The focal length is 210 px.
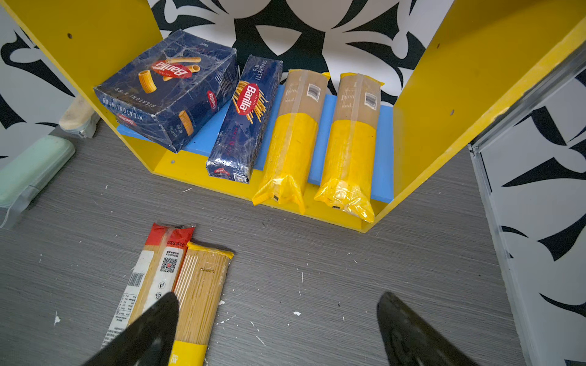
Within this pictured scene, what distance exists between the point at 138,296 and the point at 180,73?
359 mm

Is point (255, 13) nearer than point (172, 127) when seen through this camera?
No

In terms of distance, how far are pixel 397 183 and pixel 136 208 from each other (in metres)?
0.52

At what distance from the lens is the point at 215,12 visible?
20.01 inches

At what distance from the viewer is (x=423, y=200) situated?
471 millimetres

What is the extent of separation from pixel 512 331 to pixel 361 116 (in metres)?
0.44

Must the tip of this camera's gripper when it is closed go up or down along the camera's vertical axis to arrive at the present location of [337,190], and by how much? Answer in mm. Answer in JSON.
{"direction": "up", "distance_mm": 43}

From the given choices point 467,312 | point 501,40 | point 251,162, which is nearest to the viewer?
point 501,40

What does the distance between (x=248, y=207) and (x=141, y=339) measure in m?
0.39

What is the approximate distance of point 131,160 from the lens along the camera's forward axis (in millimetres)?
512

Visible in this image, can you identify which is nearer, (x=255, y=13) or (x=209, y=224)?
(x=209, y=224)

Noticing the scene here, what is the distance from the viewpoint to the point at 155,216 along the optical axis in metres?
0.44

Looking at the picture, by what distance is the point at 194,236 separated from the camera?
1.390ft

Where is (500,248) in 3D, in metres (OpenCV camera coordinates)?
(0.495, 0.135, 0.459)

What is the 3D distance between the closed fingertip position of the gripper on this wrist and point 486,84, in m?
0.24

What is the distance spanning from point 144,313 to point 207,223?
377mm

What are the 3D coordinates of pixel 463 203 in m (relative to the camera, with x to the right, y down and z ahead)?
(0.421, 0.041, 0.468)

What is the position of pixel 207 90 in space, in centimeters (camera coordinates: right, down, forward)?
(-11.9, -14.5, 33.5)

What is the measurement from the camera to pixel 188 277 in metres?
0.36

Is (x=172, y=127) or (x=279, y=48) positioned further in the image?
(x=279, y=48)

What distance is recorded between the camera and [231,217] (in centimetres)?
44.6

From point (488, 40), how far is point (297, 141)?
0.707 ft

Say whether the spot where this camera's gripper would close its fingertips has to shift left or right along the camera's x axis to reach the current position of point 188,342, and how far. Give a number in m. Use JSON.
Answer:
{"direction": "left", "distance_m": 0.140}

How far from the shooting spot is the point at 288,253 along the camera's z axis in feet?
1.35

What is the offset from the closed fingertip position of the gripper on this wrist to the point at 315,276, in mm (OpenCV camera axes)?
(69, 114, 296)

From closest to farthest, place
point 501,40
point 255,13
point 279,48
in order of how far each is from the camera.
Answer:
point 501,40, point 255,13, point 279,48
